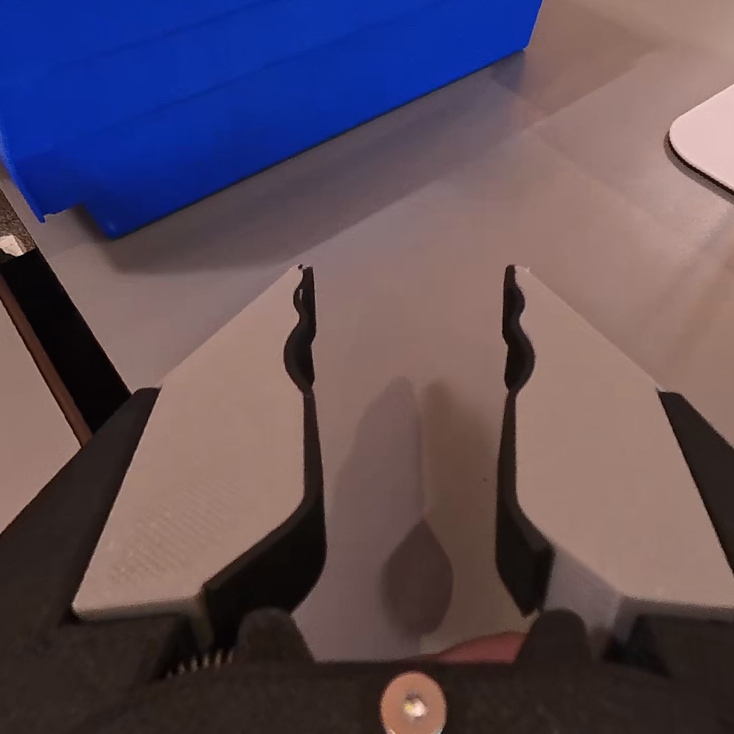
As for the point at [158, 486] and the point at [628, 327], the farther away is the point at [628, 327].
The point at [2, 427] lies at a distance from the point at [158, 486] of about 150 mm.
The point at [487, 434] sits 191 mm from the camera.
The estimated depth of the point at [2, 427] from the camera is 199 mm.
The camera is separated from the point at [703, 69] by 308 mm.
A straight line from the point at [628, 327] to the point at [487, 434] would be 76 mm long.
